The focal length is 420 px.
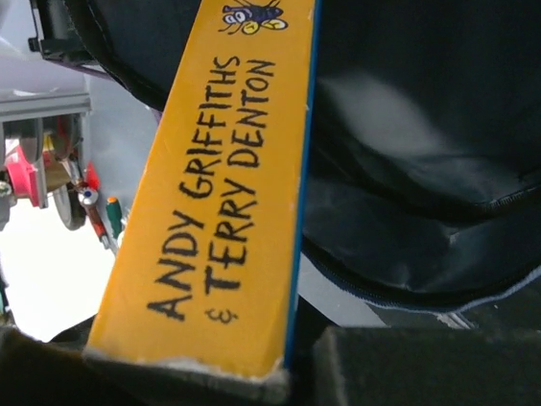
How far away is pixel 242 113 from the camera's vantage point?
8.0cm

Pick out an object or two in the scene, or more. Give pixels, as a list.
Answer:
- yellow book [228, 196]

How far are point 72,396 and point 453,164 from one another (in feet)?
0.81

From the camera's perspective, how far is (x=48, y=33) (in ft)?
1.22

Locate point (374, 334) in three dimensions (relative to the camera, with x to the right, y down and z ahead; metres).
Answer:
(0.008, 0.010, 0.034)

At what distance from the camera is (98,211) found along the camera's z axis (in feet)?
2.90

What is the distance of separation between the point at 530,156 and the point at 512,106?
0.089ft

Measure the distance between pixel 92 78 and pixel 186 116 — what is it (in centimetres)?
73.7

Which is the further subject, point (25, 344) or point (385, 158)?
point (385, 158)

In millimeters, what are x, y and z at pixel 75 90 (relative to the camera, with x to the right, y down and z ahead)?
(-367, -211, 752)

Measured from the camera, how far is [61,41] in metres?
0.38

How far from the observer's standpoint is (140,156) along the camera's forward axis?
2.069 ft

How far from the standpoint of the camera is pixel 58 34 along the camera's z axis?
376 millimetres

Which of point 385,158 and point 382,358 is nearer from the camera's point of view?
point 382,358

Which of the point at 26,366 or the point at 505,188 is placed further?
the point at 505,188

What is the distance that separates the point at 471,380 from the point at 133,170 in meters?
0.68

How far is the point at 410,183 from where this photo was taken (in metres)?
0.26

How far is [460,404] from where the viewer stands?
0.03 meters
